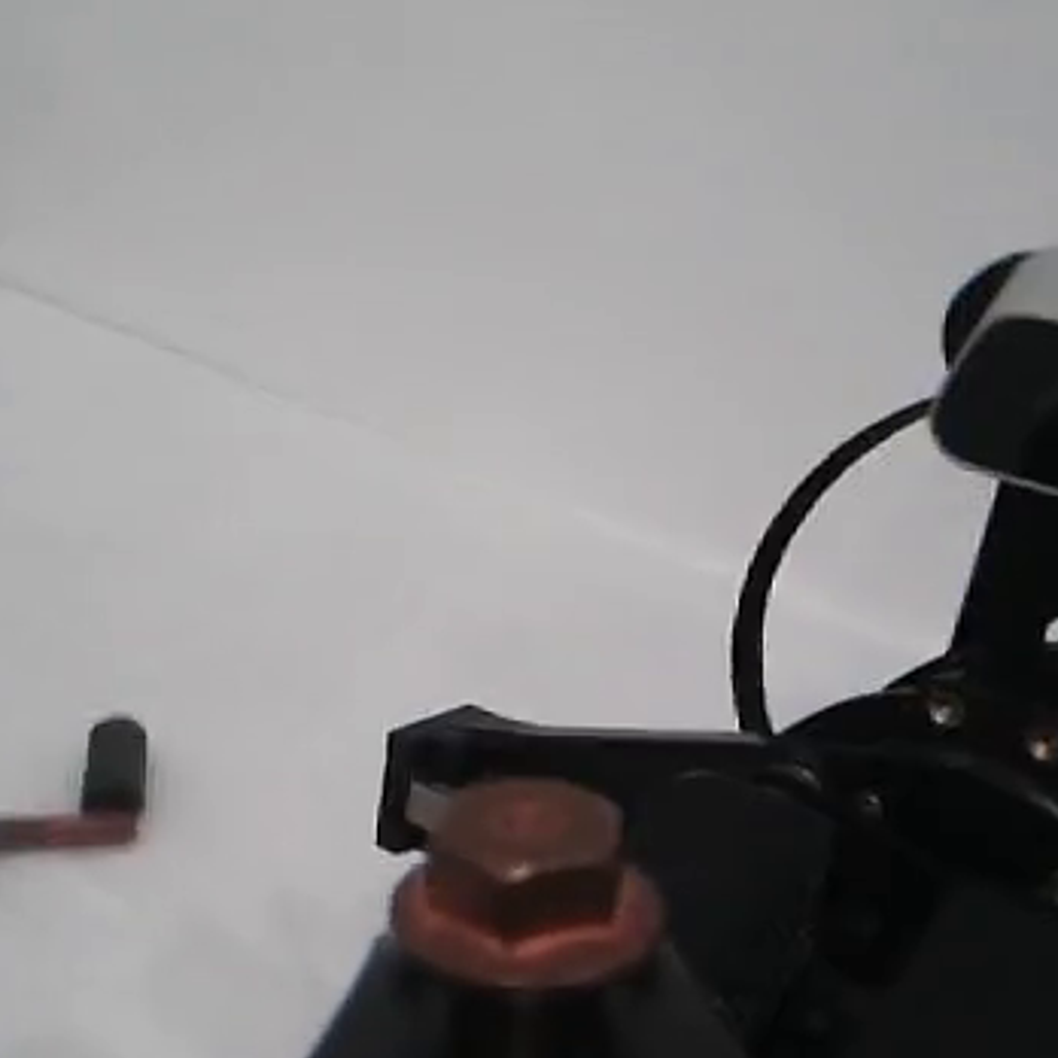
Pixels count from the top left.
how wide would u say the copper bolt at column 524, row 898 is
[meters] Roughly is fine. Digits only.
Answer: 0.02
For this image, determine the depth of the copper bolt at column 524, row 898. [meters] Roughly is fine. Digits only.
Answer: 0.11
